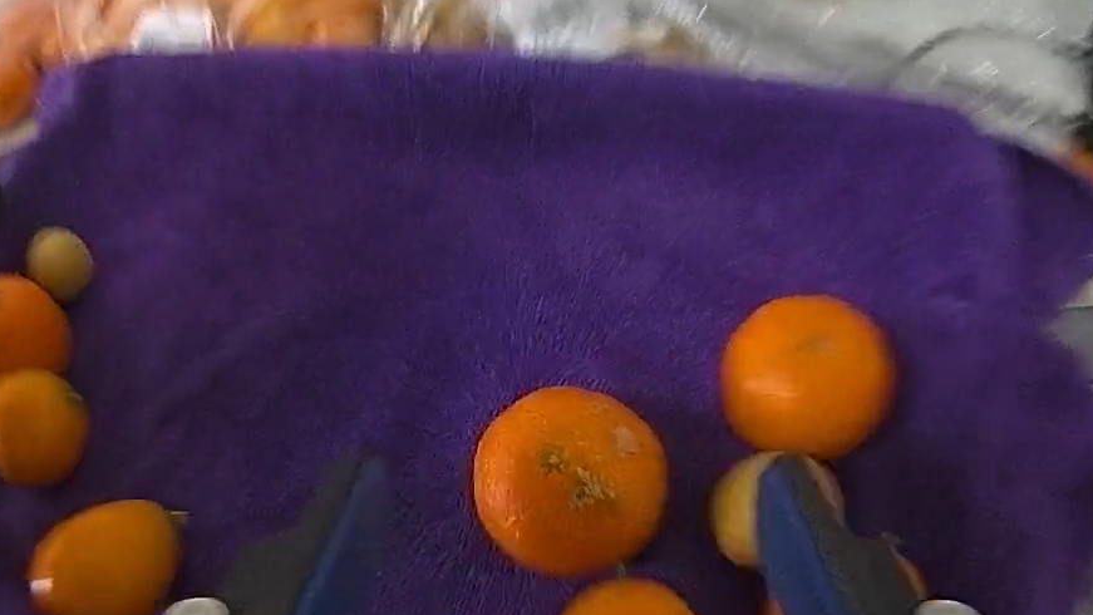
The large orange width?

4.1 centimeters.

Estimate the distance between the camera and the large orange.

15.1 centimeters.

